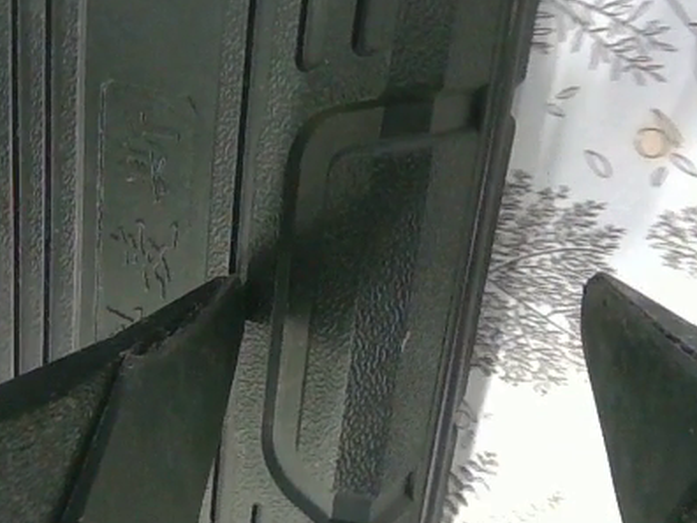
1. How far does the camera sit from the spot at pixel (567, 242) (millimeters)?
180 mm
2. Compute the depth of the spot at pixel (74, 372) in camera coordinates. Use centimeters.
9.7 cm
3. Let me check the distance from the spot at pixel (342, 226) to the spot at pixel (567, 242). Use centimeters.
7.7 cm
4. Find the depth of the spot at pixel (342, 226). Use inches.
5.2 in
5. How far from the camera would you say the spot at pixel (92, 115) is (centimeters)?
16.3 cm
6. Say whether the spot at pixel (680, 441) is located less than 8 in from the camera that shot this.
yes
